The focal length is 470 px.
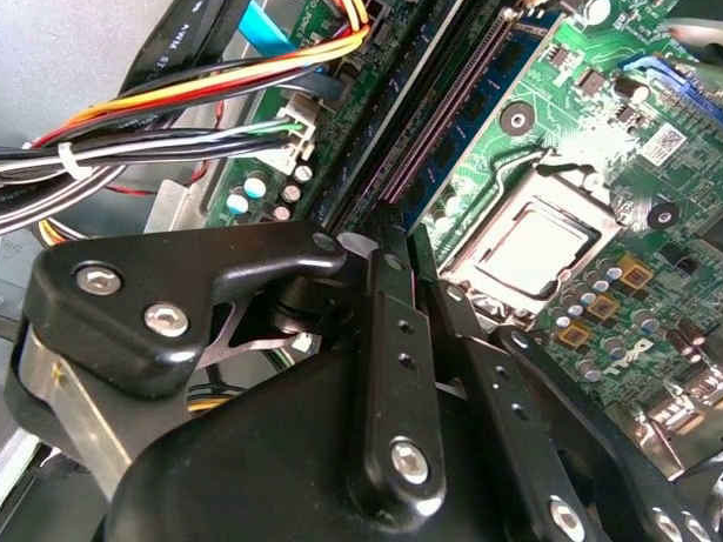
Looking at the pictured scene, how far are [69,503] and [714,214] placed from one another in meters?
0.301

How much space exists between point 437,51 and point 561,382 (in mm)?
102

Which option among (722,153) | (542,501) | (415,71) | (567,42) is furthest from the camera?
(722,153)

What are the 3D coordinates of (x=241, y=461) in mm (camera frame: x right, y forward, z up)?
(-16, 63, -26)

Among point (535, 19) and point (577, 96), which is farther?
point (577, 96)

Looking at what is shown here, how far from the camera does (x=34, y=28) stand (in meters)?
0.158

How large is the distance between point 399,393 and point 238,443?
28mm

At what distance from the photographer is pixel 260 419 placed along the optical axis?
0.071 metres

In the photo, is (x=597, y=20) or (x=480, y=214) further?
(x=480, y=214)

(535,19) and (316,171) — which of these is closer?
(535,19)

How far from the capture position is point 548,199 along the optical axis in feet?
0.569

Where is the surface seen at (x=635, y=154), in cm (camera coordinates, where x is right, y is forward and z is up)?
(9.9, 16.8, 4.2)

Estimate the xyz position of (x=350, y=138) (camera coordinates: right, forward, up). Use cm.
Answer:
(-0.4, 15.7, 4.5)

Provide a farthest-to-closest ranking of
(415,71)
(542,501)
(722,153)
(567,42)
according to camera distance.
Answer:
(722,153) > (567,42) > (415,71) > (542,501)

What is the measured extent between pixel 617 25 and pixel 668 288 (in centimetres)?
11.5

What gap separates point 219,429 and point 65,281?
0.033 m

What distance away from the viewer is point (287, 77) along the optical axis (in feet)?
0.368

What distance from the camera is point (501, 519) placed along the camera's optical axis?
0.237 ft

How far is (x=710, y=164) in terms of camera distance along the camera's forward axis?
0.170m

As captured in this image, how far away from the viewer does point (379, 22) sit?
137 mm

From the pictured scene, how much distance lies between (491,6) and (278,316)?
0.109 m

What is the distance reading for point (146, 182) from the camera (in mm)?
188

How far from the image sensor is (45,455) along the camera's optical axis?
0.547ft
